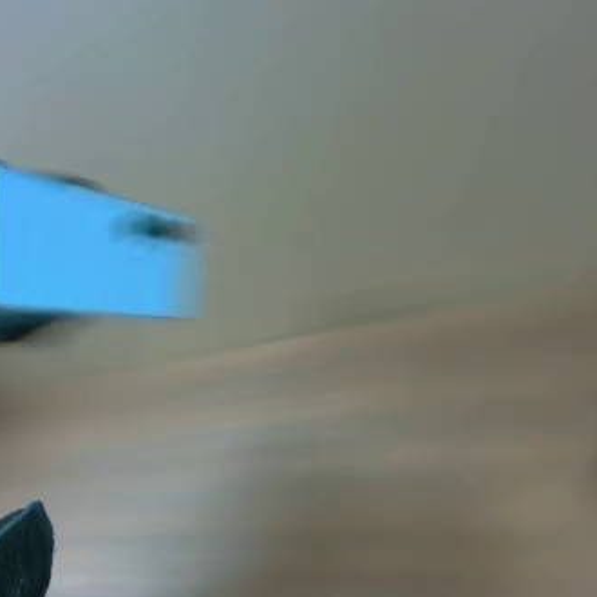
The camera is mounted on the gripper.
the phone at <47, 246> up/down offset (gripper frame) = down by 2 centimetres
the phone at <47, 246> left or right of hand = left
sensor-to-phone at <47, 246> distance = 31 centimetres
